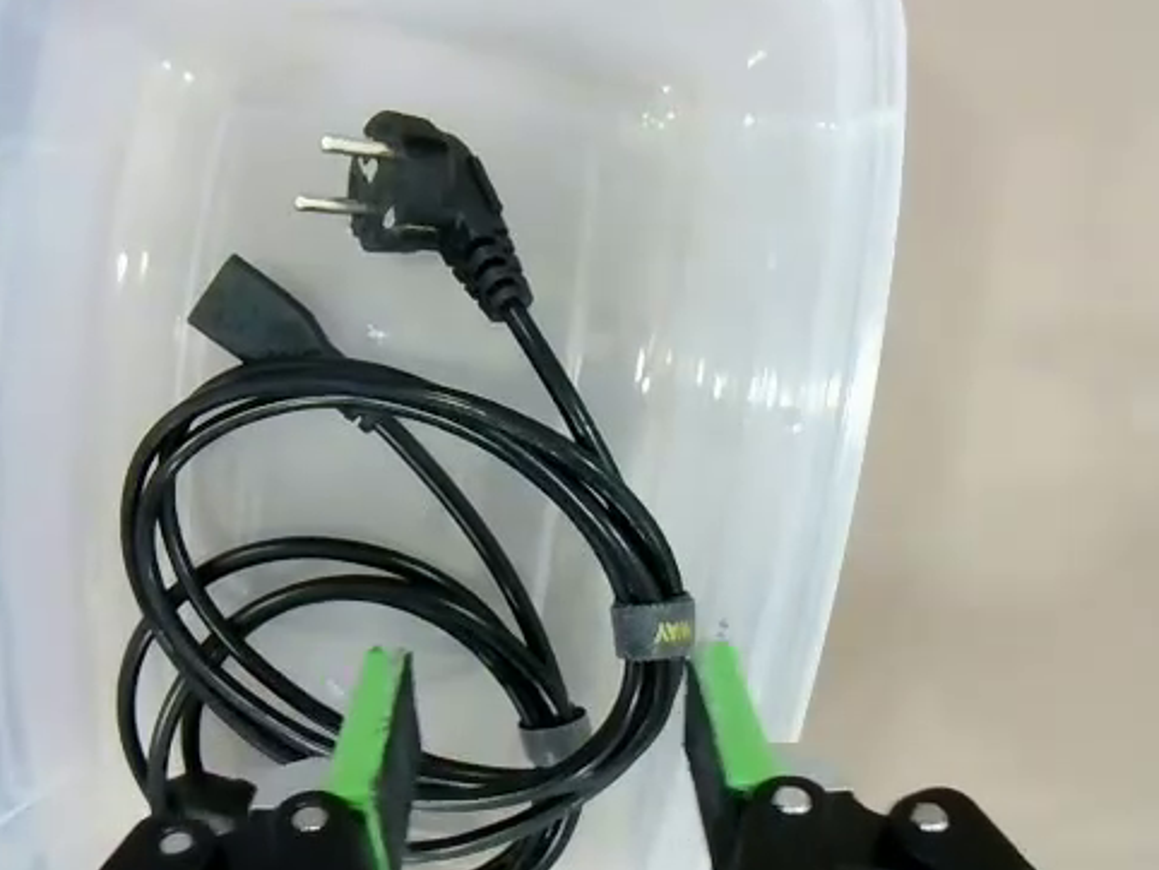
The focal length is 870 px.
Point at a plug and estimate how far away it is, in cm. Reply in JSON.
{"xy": [419, 191], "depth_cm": 20.3}
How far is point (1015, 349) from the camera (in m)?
0.27
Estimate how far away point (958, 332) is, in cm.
26.6
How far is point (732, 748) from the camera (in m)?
0.12
